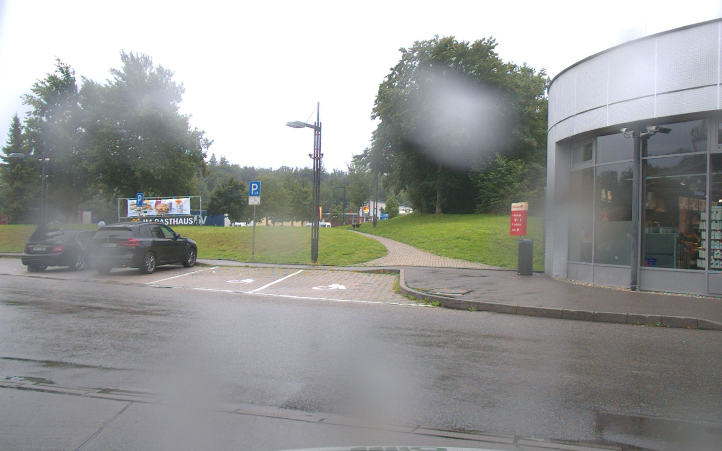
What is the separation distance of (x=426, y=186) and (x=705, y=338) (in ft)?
134

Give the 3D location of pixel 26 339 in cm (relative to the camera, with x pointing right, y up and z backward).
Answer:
(-453, -149, -806)

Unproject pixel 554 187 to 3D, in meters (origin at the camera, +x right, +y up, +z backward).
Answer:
(5.28, 0.93, -17.07)

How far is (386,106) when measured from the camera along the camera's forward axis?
43.2 metres

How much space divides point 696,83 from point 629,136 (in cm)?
198

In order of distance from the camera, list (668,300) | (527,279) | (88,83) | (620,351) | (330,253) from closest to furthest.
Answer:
(620,351), (668,300), (527,279), (330,253), (88,83)

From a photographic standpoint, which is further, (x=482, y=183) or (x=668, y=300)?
(x=482, y=183)

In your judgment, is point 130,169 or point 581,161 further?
point 130,169

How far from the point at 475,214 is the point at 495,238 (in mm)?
14341

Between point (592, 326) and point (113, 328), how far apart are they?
23.9 feet

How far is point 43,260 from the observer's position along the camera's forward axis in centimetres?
2091

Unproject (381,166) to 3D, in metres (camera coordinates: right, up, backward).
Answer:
(1.10, 4.05, -46.32)

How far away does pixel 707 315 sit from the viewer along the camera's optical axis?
966 cm

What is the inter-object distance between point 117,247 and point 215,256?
8.51 meters

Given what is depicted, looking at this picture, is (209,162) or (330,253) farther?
(209,162)

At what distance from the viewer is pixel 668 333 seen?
356 inches

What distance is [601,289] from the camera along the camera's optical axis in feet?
44.1

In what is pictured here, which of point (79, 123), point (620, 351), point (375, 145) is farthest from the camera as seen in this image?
point (79, 123)

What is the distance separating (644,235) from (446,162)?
1331 inches

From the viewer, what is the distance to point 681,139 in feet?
51.8

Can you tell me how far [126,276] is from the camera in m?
19.3

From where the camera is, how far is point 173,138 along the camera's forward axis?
166 ft

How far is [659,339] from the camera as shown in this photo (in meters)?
8.44
